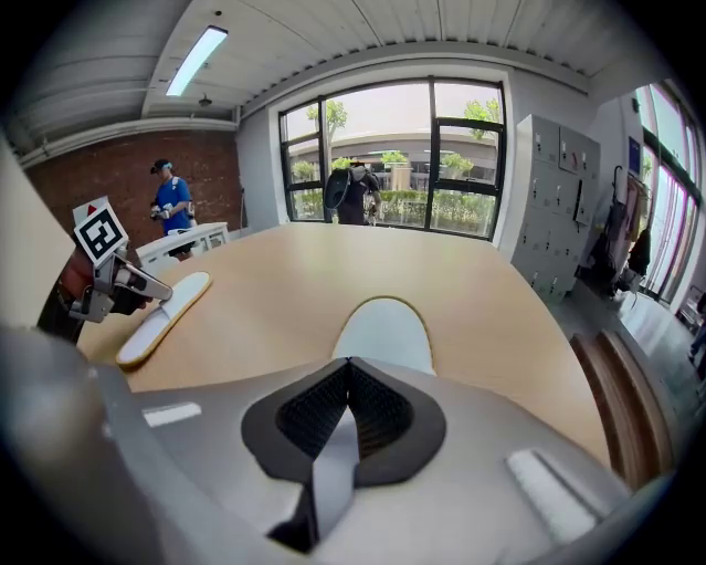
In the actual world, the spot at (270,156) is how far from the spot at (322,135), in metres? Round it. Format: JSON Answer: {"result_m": 0.9}
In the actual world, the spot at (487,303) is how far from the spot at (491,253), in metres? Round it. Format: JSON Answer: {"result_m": 0.3}
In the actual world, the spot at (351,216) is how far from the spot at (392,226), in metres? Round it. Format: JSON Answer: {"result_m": 0.8}
